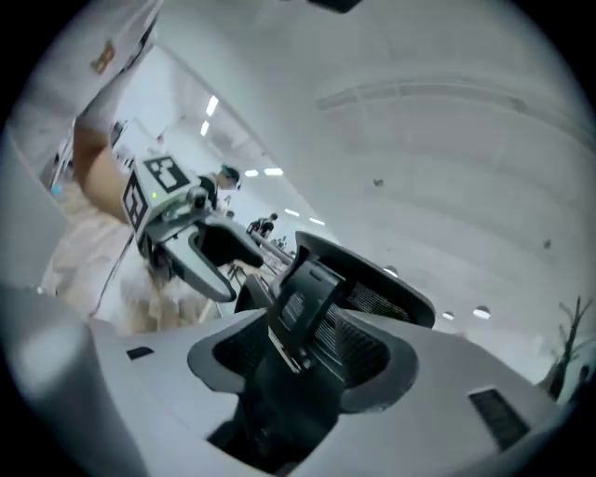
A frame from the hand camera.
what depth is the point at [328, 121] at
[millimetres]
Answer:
3059
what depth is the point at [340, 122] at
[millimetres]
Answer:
2951
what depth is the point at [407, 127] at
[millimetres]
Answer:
2051
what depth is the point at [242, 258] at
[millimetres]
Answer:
217
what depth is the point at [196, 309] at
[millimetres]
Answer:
1677
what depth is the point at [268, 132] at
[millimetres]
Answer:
2644
